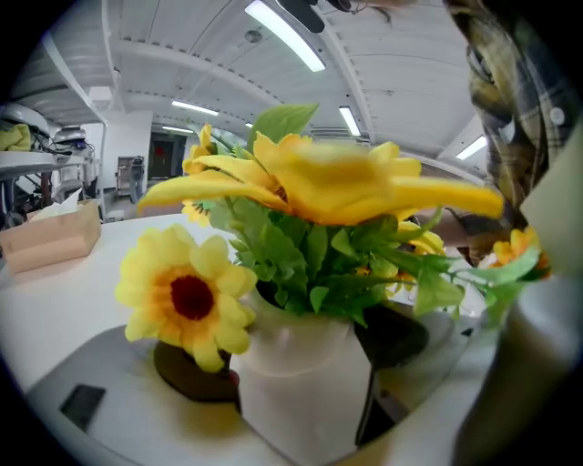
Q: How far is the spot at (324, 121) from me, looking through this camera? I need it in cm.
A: Roughly 324.5 cm
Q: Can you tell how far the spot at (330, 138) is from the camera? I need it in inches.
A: Roughly 151.3 in
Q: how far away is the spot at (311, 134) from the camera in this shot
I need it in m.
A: Roughly 3.998 m
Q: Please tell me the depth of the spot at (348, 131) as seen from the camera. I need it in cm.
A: Roughly 331.3 cm
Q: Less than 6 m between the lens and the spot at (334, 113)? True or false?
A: True
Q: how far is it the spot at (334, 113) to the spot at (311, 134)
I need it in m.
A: Roughly 1.392 m
